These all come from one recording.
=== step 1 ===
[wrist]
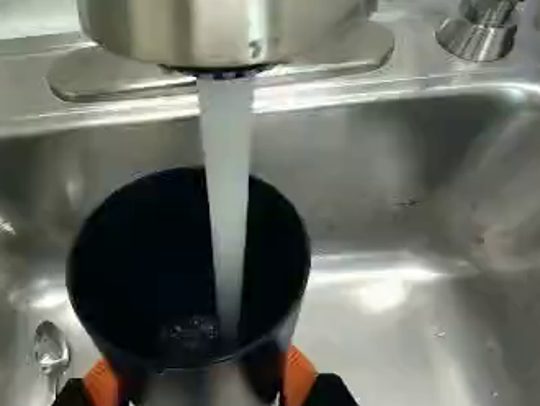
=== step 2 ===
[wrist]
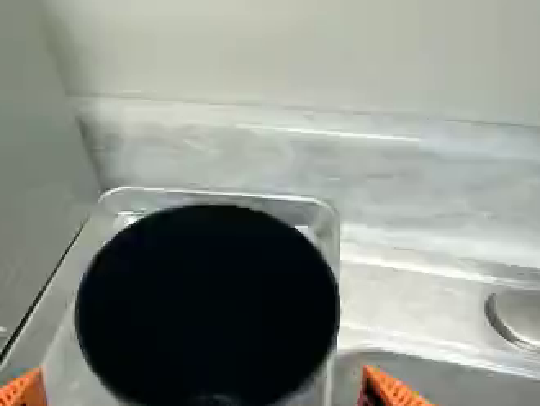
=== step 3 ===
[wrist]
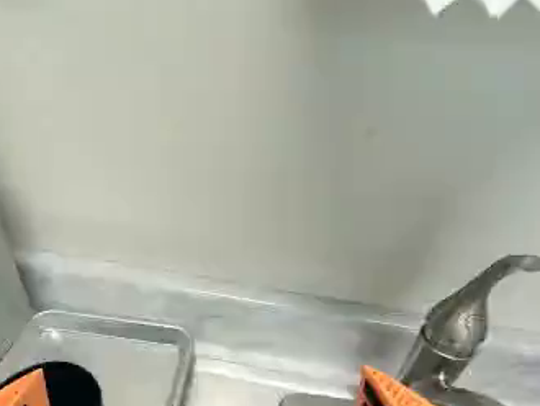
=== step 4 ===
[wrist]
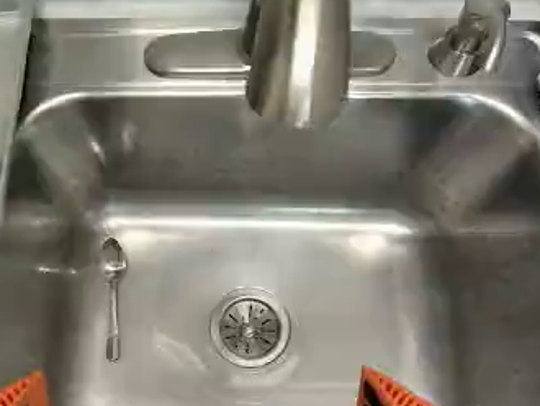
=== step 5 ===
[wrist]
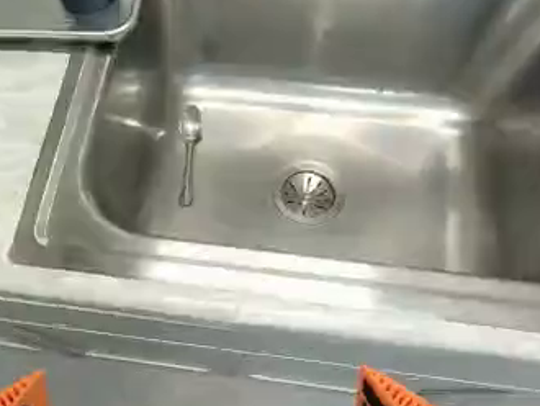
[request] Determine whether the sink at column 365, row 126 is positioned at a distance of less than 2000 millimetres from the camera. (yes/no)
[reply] yes
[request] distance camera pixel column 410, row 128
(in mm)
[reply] Looks like 718 millimetres.
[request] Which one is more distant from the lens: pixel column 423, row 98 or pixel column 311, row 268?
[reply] Pixel column 423, row 98 is the farther one.
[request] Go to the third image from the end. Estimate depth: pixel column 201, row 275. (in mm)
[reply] Roughly 502 millimetres.
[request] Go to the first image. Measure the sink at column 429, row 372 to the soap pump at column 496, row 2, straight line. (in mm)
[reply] About 312 millimetres apart.
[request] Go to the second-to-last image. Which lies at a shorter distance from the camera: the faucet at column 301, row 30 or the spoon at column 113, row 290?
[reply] The closer one is the faucet.
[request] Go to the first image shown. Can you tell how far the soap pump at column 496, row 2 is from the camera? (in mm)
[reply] About 328 millimetres.
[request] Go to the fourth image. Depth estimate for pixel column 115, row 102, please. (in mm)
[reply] About 438 millimetres.
